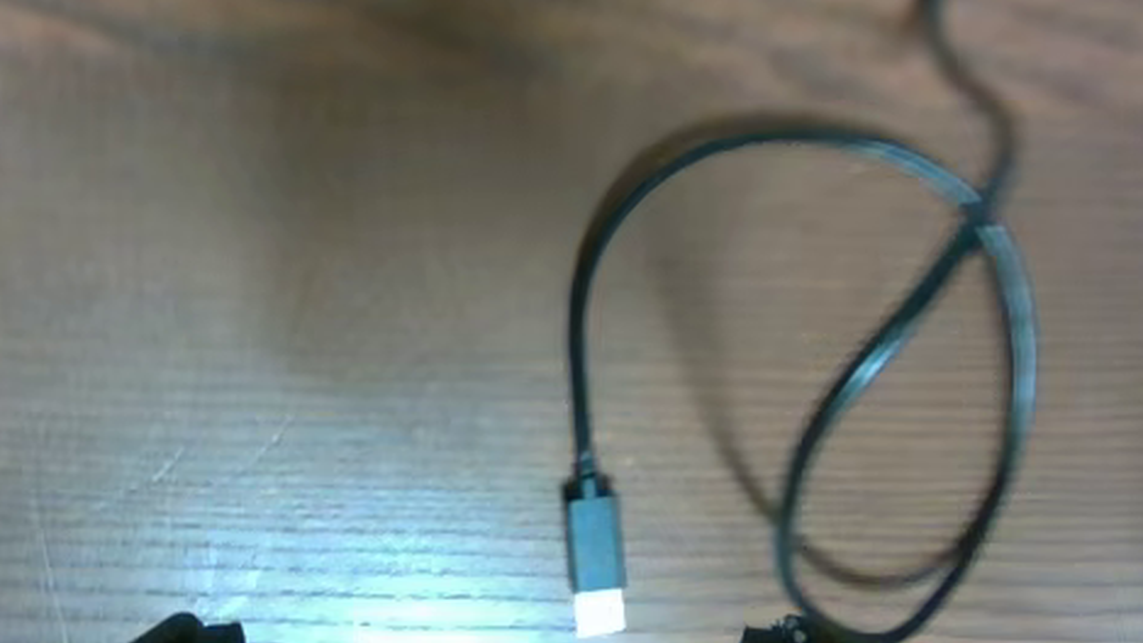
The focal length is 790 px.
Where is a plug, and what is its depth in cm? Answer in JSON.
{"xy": [595, 551], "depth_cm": 22.0}
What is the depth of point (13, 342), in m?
0.193
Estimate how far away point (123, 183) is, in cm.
19.4
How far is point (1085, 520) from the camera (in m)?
0.251
